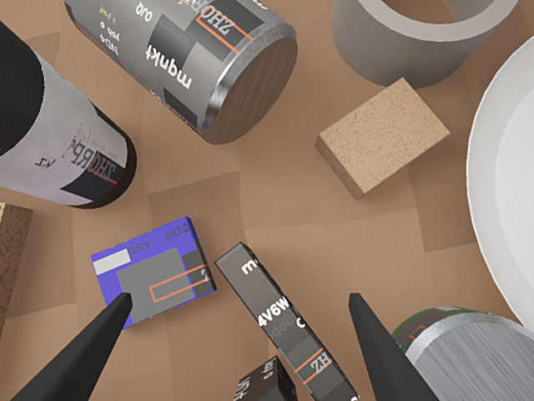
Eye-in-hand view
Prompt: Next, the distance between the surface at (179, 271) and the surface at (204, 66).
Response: 108 millimetres

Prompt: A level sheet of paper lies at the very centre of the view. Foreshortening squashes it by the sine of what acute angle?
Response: 79°

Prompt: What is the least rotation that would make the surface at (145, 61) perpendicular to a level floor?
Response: 35°

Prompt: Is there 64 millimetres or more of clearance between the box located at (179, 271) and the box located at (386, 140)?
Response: yes

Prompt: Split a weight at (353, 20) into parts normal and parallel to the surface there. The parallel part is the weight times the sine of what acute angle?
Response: 90°

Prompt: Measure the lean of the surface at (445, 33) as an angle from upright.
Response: 90°

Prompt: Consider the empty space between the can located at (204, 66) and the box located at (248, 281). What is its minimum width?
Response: 57 millimetres

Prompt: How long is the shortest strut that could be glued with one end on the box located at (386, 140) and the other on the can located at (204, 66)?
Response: 36 millimetres

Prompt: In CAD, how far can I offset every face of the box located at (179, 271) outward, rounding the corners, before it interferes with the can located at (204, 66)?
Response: 44 millimetres

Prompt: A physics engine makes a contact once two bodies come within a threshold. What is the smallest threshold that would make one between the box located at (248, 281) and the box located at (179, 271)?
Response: 12 millimetres

